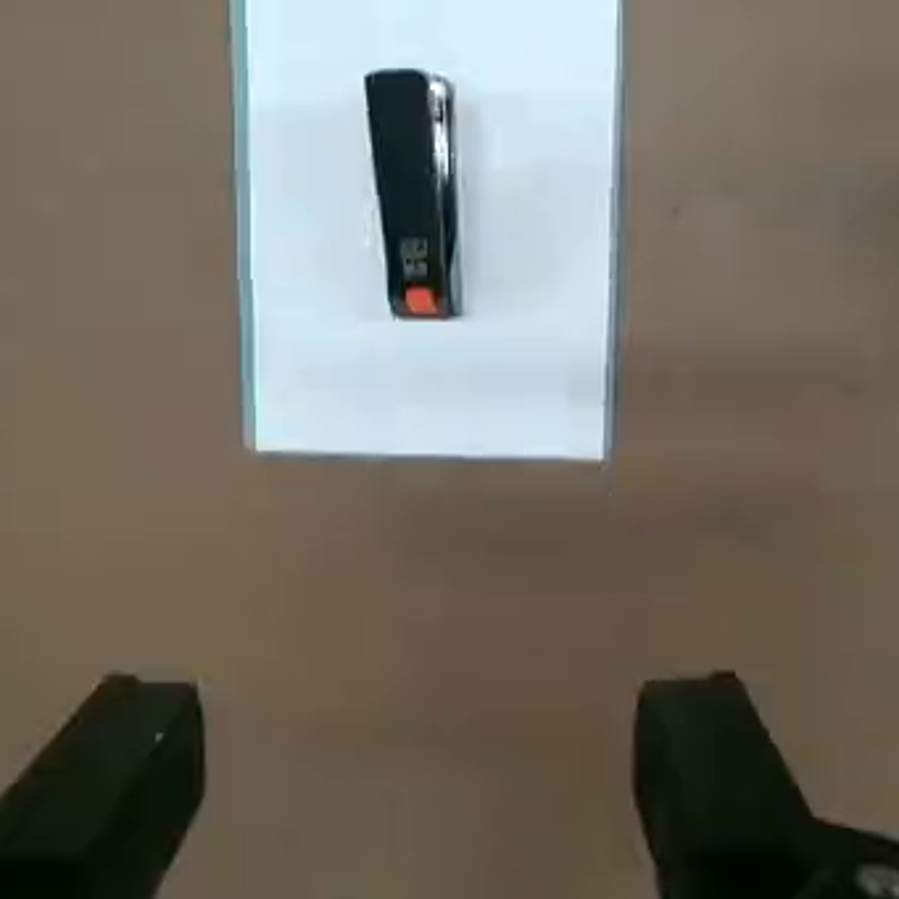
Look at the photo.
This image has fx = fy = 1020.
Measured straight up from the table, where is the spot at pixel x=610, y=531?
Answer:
about 0.0 cm
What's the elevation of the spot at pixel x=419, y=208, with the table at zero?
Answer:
about 6.5 cm
